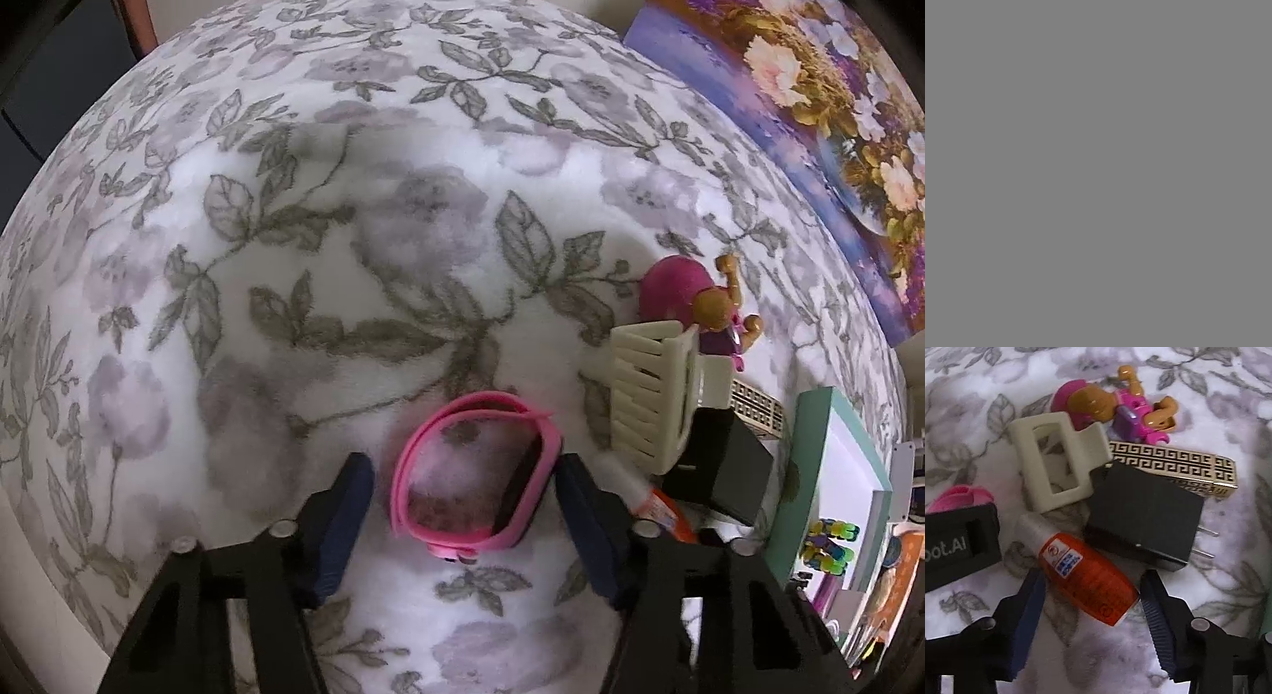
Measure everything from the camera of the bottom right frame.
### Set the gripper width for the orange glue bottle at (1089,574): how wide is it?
2.6cm

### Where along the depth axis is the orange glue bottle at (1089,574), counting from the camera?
The camera is 11.7cm from the orange glue bottle at (1089,574).

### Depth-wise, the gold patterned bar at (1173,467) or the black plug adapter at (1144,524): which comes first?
The black plug adapter is in front.

